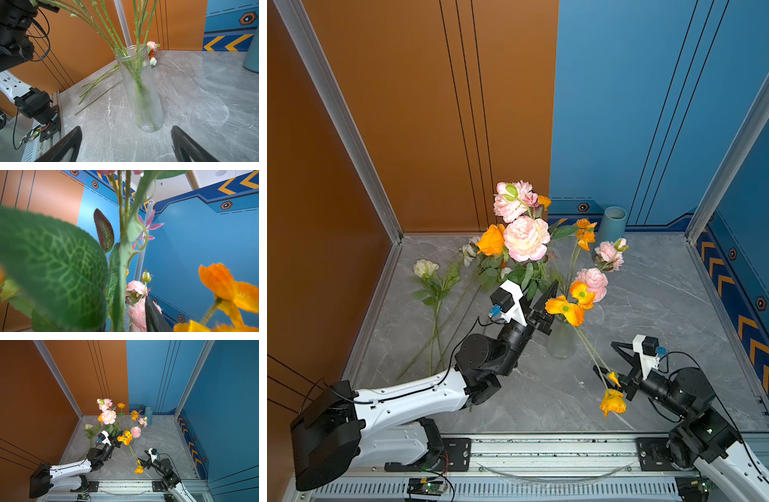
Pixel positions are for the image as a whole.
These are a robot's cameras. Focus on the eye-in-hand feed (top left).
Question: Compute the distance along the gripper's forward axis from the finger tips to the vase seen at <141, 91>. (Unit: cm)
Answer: 9.8 cm in the pointing direction.

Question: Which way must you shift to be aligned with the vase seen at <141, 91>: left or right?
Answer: Right, as far as I can tell.

